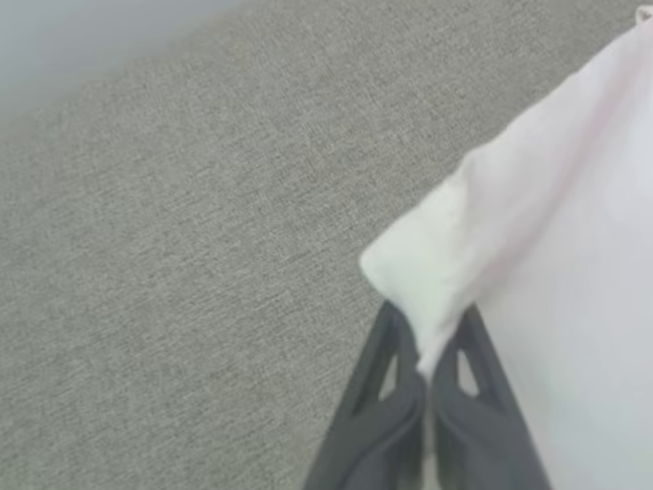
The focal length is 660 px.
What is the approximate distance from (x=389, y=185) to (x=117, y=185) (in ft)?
0.347

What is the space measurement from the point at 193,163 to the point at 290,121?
0.127ft

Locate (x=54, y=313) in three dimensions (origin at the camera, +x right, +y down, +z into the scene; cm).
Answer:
(-9.0, 2.3, 24.1)

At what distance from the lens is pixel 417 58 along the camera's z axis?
0.254m

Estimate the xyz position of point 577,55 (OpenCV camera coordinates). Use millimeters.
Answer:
(90, -69, 229)

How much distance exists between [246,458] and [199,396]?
2.6cm

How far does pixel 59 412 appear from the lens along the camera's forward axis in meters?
0.220

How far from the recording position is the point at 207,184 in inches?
9.88

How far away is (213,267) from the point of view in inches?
9.04

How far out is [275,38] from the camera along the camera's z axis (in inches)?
11.46

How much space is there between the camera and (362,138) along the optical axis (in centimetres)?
23.9

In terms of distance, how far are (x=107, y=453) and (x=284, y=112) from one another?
13.3cm

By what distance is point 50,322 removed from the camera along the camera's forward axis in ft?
0.785

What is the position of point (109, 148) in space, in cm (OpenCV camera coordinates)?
(-8.4, -3.8, 28.1)

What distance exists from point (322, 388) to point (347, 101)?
0.112 meters

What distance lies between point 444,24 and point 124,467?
0.635ft

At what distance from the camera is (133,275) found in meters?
0.238

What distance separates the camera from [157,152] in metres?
0.270
